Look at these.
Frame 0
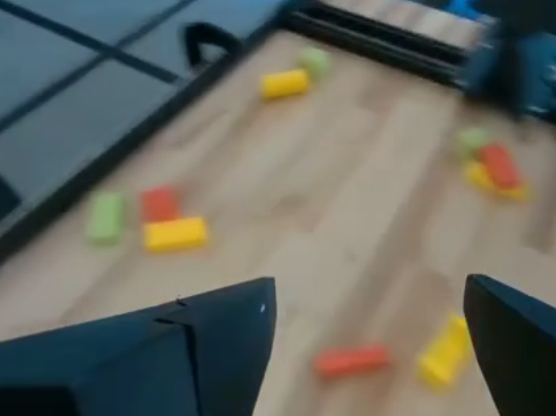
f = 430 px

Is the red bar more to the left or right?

Right.

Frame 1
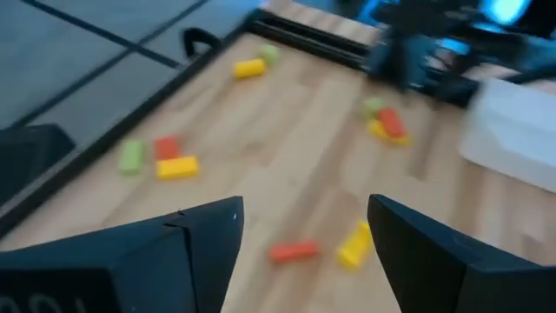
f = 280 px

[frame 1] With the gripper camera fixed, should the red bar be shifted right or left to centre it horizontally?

Left.

